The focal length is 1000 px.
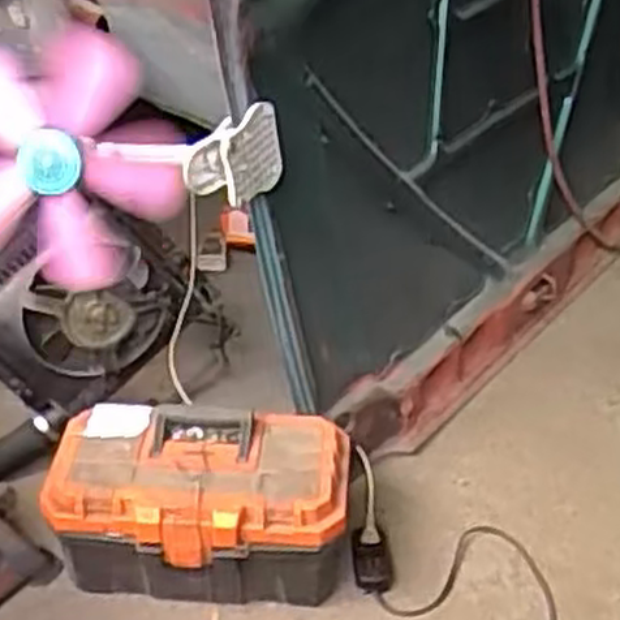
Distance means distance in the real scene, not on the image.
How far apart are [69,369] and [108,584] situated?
32.1 centimetres

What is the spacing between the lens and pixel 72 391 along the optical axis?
5.124 ft

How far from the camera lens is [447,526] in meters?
1.539

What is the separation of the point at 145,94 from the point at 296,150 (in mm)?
379

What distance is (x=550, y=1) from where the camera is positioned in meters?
1.880

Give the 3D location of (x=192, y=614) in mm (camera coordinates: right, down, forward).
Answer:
(-162, 418, 1415)

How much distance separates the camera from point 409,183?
159.8 centimetres

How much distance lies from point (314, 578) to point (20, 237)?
64.0cm

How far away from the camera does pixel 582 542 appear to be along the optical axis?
5.015ft

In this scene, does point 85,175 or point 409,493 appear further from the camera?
point 409,493

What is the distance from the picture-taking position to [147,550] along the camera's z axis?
4.388 ft

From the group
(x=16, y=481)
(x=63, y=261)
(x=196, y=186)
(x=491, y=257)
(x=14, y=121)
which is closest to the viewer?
(x=14, y=121)

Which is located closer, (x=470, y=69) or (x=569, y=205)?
(x=470, y=69)

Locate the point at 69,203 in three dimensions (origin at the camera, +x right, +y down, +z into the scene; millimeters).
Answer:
(-330, -147, 1386)

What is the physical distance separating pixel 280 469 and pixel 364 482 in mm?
233

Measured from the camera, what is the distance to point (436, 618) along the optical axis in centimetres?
142.1

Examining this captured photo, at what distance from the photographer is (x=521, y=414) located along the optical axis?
1.765m

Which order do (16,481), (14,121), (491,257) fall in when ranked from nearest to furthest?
(14,121), (16,481), (491,257)

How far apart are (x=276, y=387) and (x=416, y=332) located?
265 mm

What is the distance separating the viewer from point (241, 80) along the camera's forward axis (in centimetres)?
128.1

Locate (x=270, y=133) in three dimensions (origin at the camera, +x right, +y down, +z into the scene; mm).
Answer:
(-51, -226, 1275)

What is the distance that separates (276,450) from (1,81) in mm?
598
